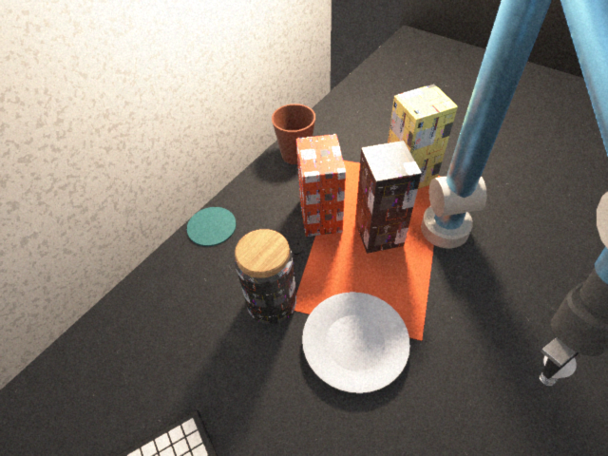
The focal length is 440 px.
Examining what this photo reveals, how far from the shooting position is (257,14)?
1.141 meters

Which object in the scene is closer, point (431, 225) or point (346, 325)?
point (346, 325)

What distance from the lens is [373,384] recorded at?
630mm

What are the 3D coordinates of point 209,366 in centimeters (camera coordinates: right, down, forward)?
(-14.3, 20.9, 67.1)

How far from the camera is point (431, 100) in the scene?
754 millimetres

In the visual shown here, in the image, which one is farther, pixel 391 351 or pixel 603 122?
pixel 391 351

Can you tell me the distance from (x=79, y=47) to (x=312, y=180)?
49.5 centimetres

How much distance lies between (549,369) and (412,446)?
207mm

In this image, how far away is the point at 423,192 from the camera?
2.859 feet

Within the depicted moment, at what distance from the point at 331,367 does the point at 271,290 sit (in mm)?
148

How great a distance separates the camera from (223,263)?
785mm

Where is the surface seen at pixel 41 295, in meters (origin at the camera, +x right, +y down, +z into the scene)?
(-0.576, 0.149, 0.974)

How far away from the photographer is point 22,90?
750 mm

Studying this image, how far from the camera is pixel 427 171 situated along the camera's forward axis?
0.844 meters

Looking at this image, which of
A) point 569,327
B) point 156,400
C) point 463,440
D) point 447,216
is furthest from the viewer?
point 447,216

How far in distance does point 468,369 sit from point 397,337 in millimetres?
111

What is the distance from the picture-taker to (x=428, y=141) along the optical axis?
779 millimetres

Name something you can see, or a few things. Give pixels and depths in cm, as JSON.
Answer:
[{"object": "cup", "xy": [292, 122], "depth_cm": 92.8}, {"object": "plate", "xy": [355, 342], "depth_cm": 68.0}, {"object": "box", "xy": [423, 127], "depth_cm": 74.7}]
